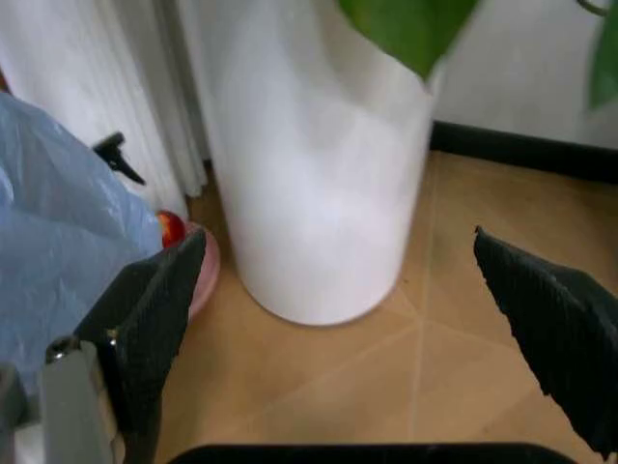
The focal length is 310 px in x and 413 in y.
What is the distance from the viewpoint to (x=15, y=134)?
0.798 feet

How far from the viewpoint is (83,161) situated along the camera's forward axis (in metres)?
0.27
